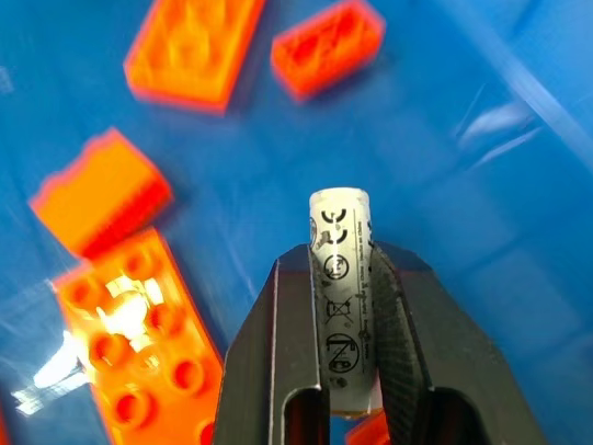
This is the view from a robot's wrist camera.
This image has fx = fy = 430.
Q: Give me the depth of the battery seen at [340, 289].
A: 9.2 centimeters.
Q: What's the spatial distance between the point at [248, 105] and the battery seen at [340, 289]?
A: 7.1 centimeters.
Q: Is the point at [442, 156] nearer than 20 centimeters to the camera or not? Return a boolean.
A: True
